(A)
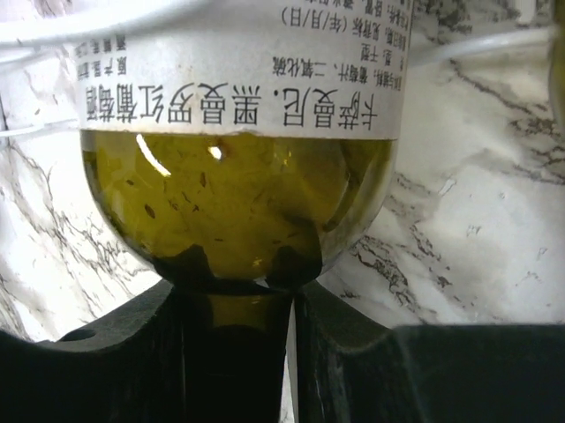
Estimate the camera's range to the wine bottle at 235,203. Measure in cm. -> 7.7 centimetres
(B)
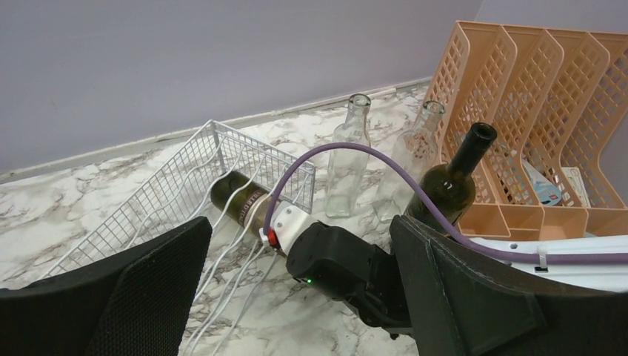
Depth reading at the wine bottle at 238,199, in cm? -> 50.3 centimetres
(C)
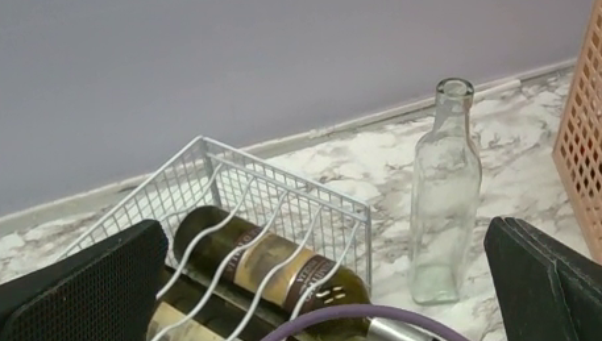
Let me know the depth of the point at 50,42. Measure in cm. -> 63.7 centimetres
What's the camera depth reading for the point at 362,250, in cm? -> 65.5 centimetres
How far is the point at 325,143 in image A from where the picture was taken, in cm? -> 7.9 centimetres
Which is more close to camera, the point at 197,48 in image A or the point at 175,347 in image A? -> the point at 197,48 in image A
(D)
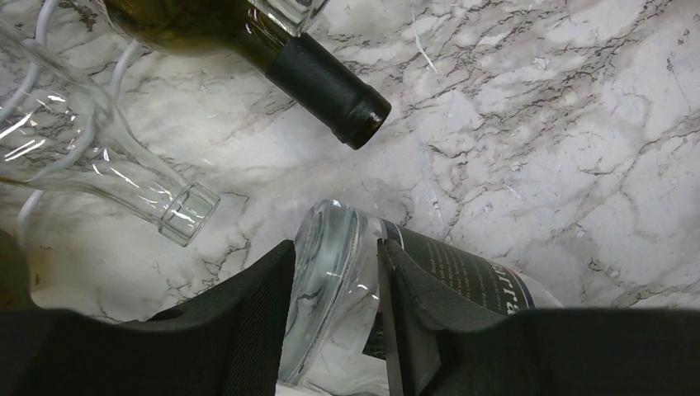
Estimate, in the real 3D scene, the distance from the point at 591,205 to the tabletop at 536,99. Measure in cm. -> 8.8 centimetres
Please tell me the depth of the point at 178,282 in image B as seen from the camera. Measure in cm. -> 11.3 centimetres
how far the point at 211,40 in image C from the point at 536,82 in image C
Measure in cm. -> 51.6 centimetres
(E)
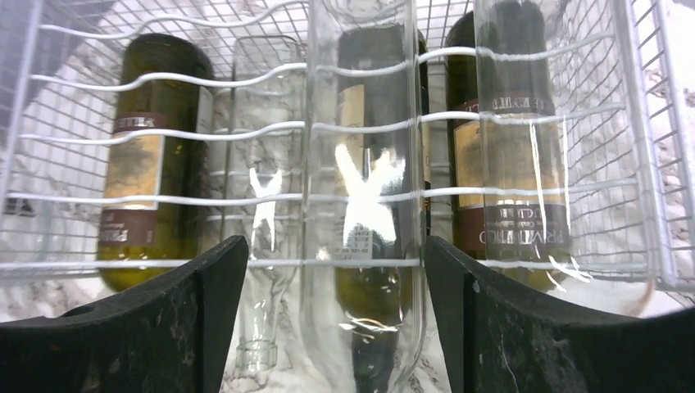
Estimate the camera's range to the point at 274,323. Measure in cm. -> 30.5 centimetres
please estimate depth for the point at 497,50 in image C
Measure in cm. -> 85.9 centimetres
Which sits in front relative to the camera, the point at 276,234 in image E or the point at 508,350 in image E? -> the point at 508,350 in image E
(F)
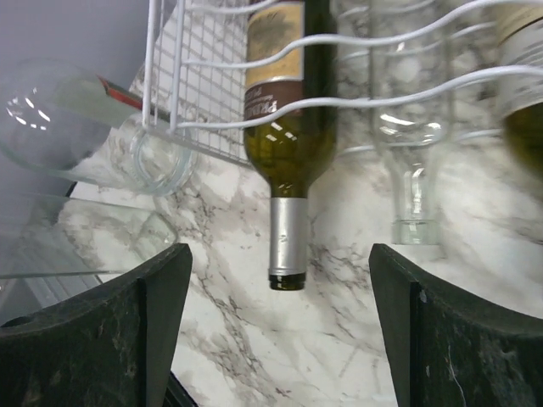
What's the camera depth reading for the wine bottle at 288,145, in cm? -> 26.3 centimetres
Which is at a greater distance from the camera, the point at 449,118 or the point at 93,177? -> the point at 93,177
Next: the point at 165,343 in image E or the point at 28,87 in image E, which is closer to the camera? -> the point at 165,343 in image E
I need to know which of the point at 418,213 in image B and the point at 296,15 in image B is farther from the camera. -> the point at 296,15 in image B
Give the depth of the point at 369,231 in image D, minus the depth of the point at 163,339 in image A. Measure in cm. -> 8.9 centimetres
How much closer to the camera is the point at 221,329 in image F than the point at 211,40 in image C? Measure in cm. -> 34.2 centimetres
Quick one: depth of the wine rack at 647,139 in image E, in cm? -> 16.1 centimetres
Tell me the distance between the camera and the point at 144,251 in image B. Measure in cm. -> 9.8 centimetres
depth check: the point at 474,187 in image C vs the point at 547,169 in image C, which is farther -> the point at 547,169 in image C
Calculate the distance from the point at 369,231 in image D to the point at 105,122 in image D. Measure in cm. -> 15.4 centimetres
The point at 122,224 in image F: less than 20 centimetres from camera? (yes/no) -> no
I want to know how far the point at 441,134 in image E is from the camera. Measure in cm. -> 29.0 centimetres
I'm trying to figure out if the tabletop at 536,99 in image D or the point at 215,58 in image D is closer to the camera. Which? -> the point at 215,58 in image D
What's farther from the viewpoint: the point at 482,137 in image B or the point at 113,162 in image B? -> the point at 113,162 in image B
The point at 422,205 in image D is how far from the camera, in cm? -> 23.4 centimetres
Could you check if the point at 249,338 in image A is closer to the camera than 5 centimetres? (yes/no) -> no
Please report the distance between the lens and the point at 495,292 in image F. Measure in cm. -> 24.6 centimetres
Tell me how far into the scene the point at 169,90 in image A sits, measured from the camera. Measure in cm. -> 7.3 centimetres
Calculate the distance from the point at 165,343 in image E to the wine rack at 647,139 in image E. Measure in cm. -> 20.6 centimetres
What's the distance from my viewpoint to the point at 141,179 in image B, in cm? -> 63.5 centimetres
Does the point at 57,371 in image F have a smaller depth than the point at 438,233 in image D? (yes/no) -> yes
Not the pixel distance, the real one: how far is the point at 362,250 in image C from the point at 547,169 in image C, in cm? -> 28.1 centimetres
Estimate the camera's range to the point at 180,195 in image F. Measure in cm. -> 40.0 centimetres
